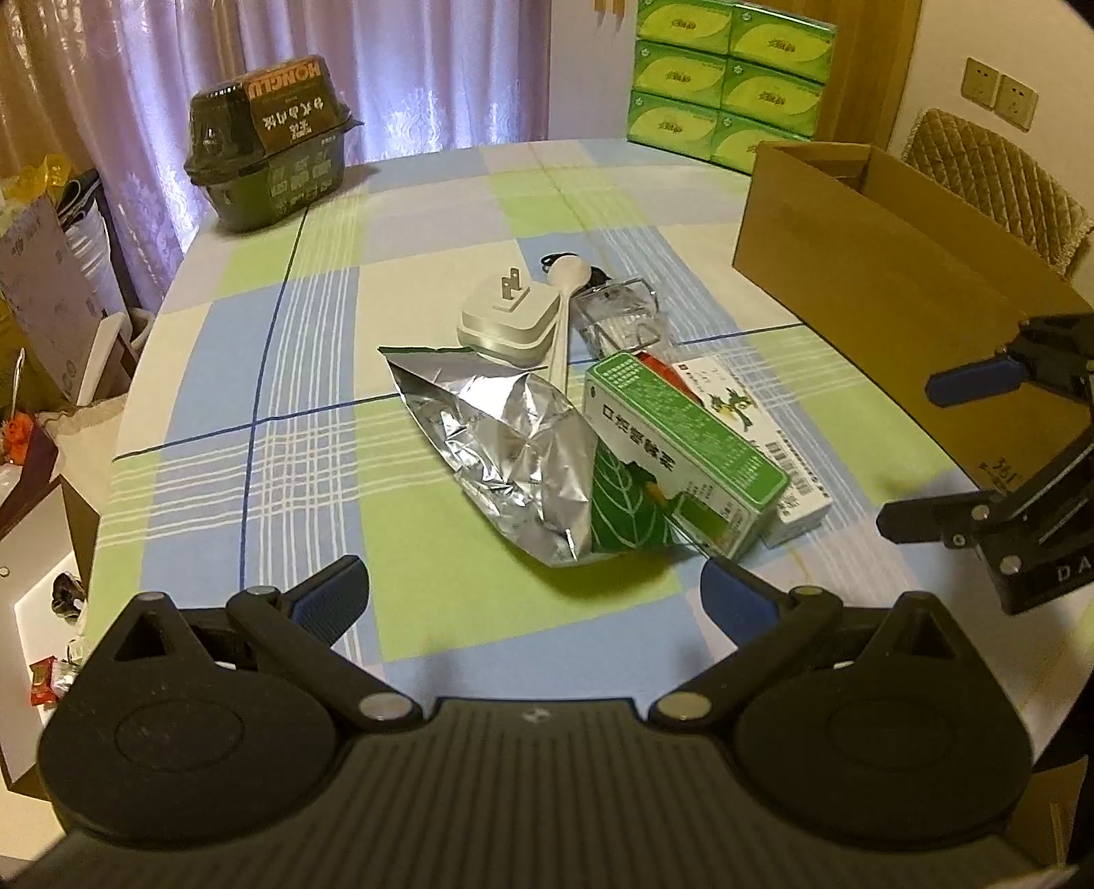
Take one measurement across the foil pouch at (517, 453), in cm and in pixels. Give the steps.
Actual span ≈ 6.8 cm
Endpoints: (469, 497), (572, 404)
Span in pixels = √((572 − 469)² + (497 − 404)²) = 139 px
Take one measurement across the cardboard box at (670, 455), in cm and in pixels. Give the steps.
Actual span ≈ 4.6 cm
Endpoints: (649, 483), (705, 410)
Span in pixels = √((705 − 649)² + (483 − 410)²) = 92 px
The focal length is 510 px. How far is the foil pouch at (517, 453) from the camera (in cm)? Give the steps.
Distance from the camera = focal length × actual span ÷ span in pixels = 510 × 6.8 ÷ 139 = 24.9 cm
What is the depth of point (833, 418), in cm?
31.7
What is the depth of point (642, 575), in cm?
24.4
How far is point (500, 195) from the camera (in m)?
0.51
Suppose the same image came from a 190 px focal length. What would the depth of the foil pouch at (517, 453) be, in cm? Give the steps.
Distance from the camera = focal length × actual span ÷ span in pixels = 190 × 6.8 ÷ 139 = 9.3 cm
